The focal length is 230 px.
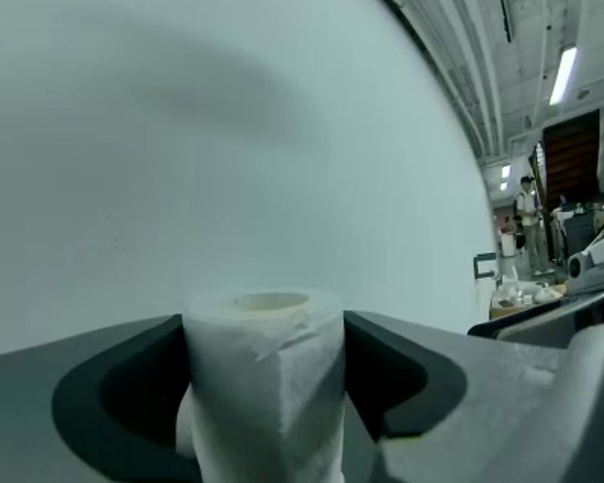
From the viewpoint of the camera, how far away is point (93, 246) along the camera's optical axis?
0.289ft

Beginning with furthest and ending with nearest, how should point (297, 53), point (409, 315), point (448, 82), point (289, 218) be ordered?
1. point (448, 82)
2. point (409, 315)
3. point (297, 53)
4. point (289, 218)

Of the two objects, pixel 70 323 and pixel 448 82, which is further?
pixel 448 82

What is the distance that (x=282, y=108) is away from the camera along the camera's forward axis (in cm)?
19.1

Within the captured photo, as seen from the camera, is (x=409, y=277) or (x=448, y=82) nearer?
(x=409, y=277)

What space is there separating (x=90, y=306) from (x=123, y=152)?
0.282 feet

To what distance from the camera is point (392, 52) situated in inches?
23.48

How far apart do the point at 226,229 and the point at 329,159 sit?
0.469 feet

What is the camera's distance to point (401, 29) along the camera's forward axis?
1003 mm

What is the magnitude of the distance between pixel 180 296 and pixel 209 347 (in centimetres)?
4.8

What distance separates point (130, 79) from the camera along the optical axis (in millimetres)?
97

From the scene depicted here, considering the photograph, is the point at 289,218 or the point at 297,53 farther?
the point at 297,53

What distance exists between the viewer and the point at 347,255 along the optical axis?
9.32 inches

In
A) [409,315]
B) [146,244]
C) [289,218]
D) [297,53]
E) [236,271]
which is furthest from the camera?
[409,315]

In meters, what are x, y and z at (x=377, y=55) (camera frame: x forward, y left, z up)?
(0.452, -0.209, 0.456)

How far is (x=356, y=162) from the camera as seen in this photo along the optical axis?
273 millimetres

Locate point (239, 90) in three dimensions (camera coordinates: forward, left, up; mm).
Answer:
(158, 50, 126)

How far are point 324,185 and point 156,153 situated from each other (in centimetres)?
15.6

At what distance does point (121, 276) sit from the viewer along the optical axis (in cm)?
9.9

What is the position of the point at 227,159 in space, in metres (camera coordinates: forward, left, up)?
(0.147, 0.052, 0.057)

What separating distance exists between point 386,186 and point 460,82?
2524 mm

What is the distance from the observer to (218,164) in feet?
0.466

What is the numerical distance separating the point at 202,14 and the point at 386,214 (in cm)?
32.3
